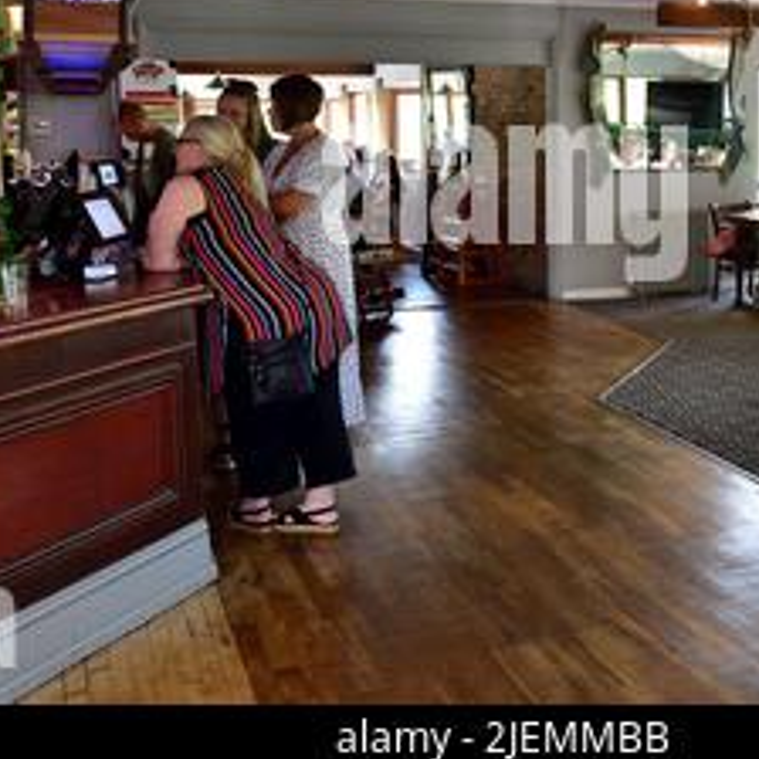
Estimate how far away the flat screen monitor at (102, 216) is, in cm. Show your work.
Opposite edges: (92, 196), (117, 240)
Actual span ≈ 17.4 cm
Apparent span = √((117 - 92)² + (240 - 196)²) = 51 px
Focal length ≈ 1080 px
Depth = focal length · actual span / apparent span = 1080 · 17.4 / 51 = 368.5 cm
